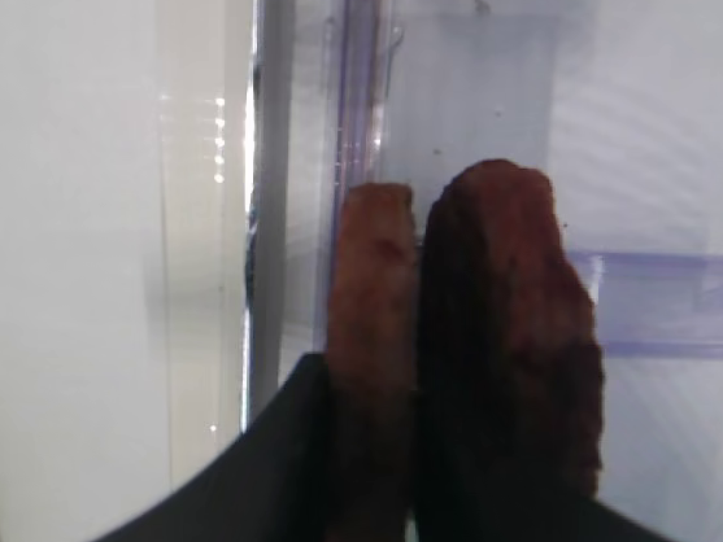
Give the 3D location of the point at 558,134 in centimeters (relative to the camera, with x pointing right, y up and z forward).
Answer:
(5.8, 4.0, 18.5)

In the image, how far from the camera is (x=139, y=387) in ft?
0.625

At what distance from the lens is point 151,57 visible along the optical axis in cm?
16.8

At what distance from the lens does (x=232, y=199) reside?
0.179 metres

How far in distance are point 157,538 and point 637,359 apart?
0.598 feet

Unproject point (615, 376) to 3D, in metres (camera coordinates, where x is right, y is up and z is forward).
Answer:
(0.084, -0.035, 0.208)

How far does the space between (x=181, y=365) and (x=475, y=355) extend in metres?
0.105

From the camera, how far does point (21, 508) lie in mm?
196

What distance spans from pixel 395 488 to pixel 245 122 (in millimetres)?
111

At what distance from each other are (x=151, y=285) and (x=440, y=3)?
113 millimetres

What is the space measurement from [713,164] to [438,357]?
112mm

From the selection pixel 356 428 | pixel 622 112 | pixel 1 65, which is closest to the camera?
pixel 356 428

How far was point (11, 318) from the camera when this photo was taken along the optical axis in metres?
0.181

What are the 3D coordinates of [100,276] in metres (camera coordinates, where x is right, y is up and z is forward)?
(-0.073, -0.002, 0.181)

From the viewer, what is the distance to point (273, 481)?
0.076 metres

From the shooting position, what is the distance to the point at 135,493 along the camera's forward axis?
19.9cm

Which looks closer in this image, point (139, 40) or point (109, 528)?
point (139, 40)

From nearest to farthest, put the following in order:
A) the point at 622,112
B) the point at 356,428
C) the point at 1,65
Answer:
the point at 356,428 → the point at 1,65 → the point at 622,112

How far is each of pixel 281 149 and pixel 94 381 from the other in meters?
0.087

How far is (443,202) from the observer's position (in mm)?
151

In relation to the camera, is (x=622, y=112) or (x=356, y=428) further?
(x=622, y=112)

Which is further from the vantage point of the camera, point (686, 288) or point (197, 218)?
point (686, 288)

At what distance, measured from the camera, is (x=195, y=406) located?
194 millimetres
